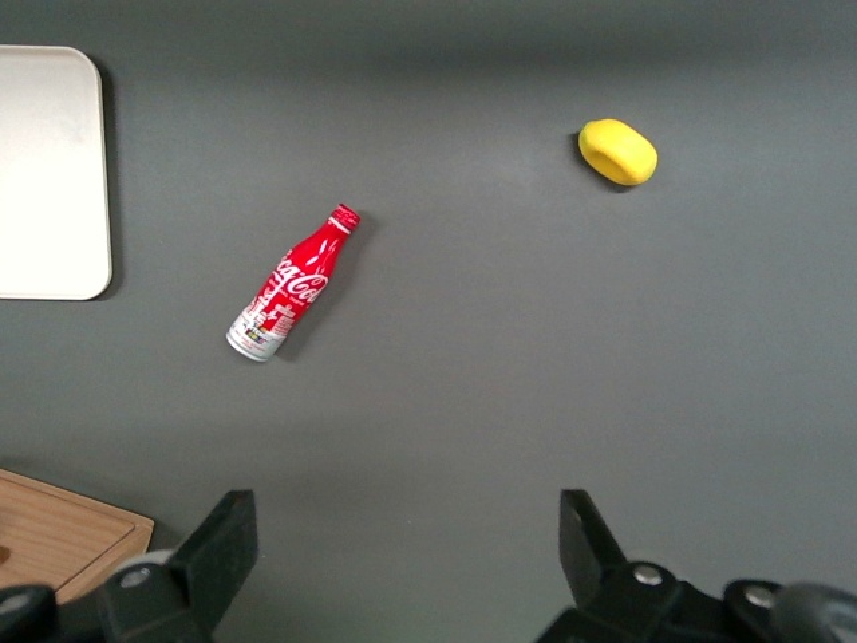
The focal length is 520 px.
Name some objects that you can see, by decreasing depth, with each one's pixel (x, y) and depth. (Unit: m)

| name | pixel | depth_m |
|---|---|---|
| white tray | [55, 232] | 0.595 |
| brown wooden box | [67, 541] | 0.588 |
| red coca-cola bottle | [301, 275] | 0.548 |
| yellow lemon | [612, 148] | 0.511 |

